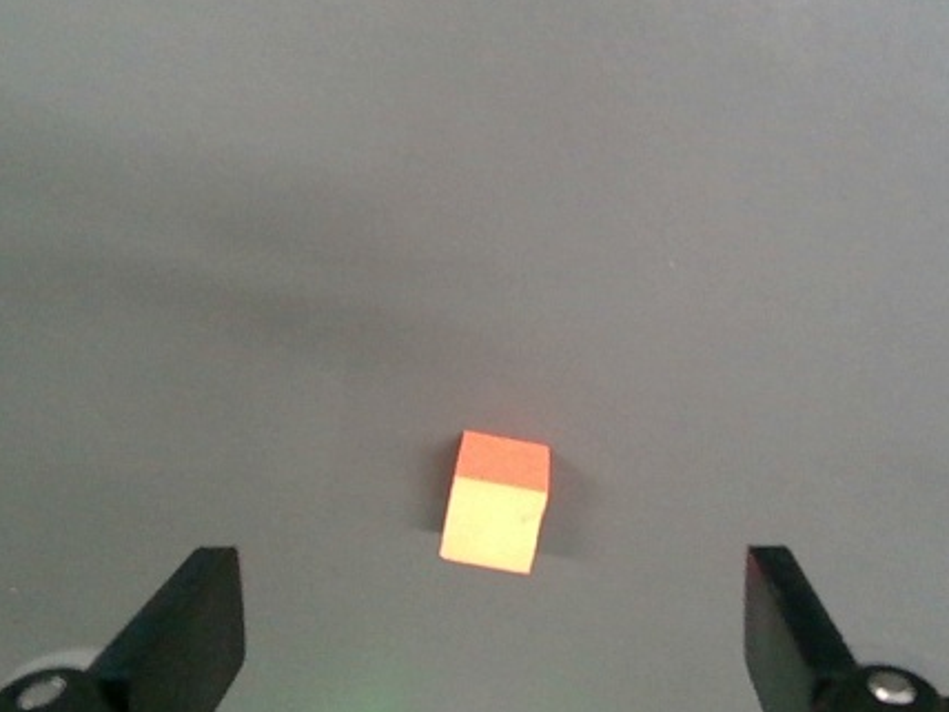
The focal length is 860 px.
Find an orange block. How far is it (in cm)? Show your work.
Position in the image: (499, 475)
Endpoints: (485, 567), (509, 441)
Span in the image = √((509 − 485)² + (567 − 441)²) = 128 px
True span ≈ 8.3 cm
Depth = focal length × true span ÷ span in the image = 860 × 8.3 ÷ 128 = 55.8 cm
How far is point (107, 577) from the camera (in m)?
0.635
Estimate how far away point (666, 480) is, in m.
0.603
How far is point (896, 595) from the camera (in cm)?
62.7
